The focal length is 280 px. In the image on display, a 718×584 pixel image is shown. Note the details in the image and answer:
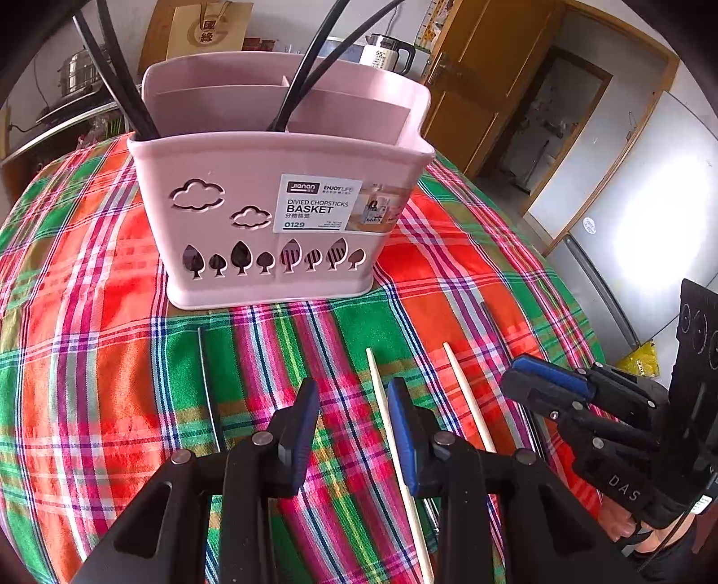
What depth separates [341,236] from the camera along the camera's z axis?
0.148 meters

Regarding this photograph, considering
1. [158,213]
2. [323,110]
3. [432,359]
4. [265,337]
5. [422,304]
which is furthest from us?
[422,304]

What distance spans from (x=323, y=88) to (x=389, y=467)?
0.780 ft

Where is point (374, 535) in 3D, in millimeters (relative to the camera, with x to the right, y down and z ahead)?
(10, 115, 109)

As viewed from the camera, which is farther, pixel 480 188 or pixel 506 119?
pixel 480 188

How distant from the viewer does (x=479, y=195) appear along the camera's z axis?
38.7cm

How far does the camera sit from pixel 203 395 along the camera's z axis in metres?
0.126

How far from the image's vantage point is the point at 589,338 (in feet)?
0.864

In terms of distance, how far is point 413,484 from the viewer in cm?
6.6

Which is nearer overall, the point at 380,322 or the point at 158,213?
the point at 158,213

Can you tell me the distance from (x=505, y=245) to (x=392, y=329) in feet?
0.743

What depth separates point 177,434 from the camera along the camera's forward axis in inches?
4.33

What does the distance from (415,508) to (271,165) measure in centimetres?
18.2

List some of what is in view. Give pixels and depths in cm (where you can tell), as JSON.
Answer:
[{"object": "grey fridge", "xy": [628, 216]}, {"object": "pink divided chopstick basket", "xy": [251, 180], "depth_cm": 10.2}]

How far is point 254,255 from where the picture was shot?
0.463ft

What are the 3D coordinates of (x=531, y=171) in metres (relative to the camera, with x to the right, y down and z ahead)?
(2.455, -1.985, 2.883)

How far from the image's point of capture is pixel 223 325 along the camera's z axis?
15.1 cm

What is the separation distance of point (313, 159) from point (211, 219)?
5.5 centimetres
